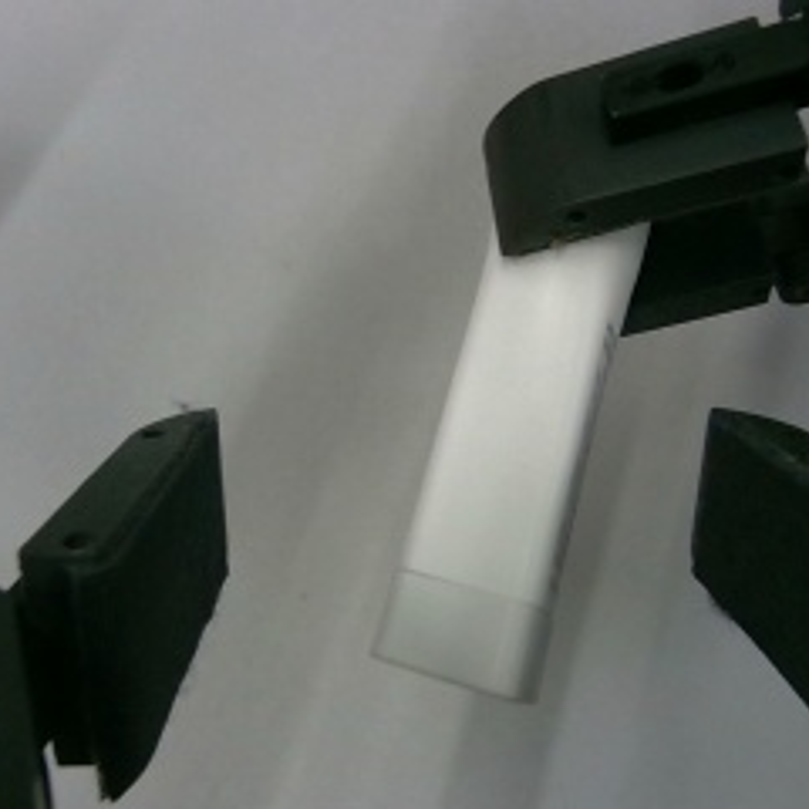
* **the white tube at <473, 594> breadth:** 0.020 m
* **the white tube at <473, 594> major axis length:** 0.059 m
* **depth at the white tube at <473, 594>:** 0.091 m
